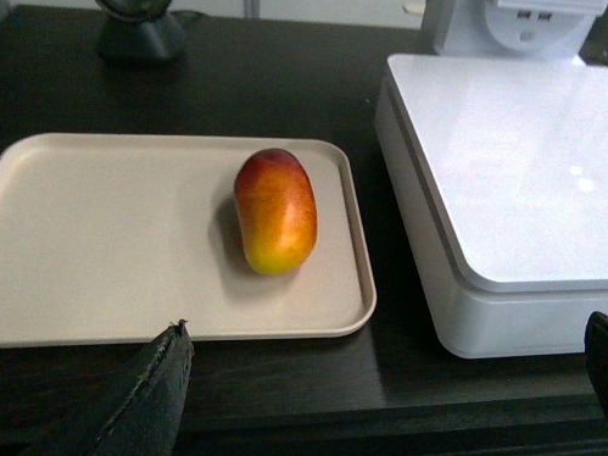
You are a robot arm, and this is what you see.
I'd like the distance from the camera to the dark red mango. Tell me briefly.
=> The depth is 35.0 cm.
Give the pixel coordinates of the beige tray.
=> 85,232
